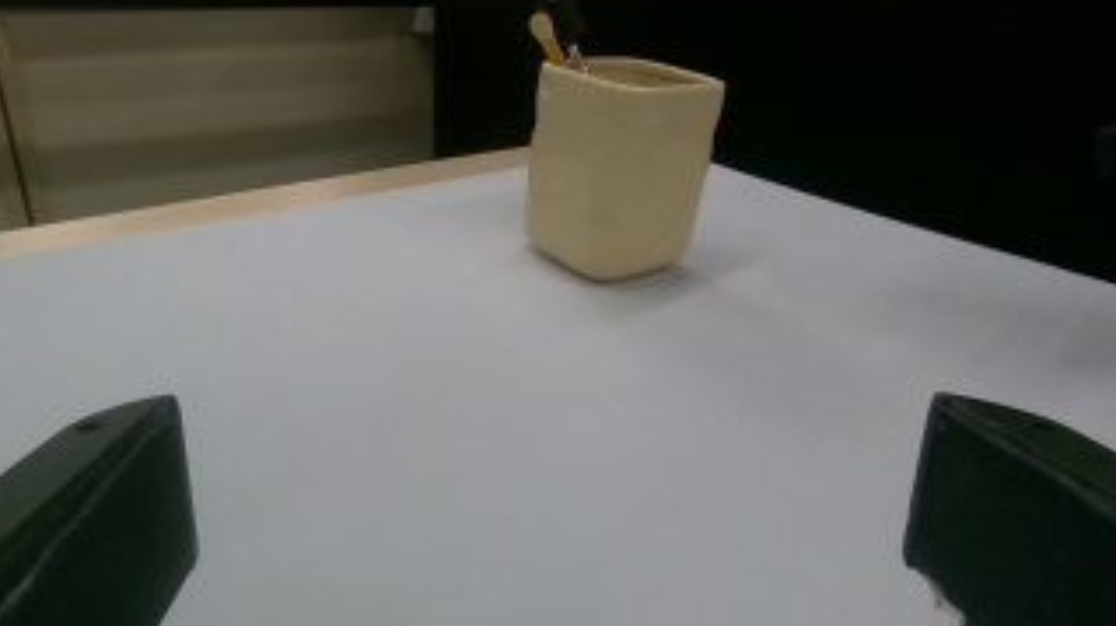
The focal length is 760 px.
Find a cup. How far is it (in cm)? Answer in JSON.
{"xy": [620, 166], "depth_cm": 39.9}
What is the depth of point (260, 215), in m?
0.495
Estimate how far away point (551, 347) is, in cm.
37.1
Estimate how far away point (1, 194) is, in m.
1.347
